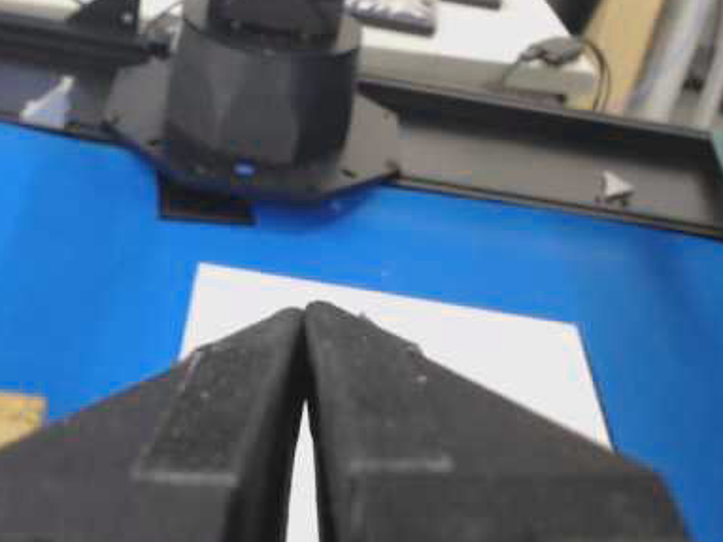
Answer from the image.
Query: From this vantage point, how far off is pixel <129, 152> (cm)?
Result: roughly 78.8 centimeters
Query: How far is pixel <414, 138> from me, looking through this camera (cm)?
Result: roughly 89.8 centimeters
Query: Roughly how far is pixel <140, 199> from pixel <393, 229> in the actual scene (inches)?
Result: roughly 6.2 inches
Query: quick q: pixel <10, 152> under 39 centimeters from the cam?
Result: no
